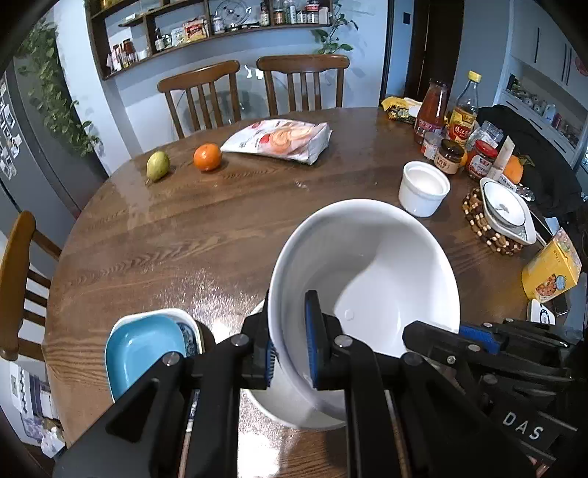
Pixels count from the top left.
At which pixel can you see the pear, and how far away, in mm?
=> column 157, row 166, 408 millimeters
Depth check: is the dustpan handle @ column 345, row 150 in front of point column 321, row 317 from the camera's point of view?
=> Dustpan handle not visible
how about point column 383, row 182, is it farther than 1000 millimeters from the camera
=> No
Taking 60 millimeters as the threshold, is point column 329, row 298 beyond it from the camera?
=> Yes
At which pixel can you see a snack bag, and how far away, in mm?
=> column 279, row 140, 407 millimeters
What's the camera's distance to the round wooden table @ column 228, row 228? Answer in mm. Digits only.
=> 342
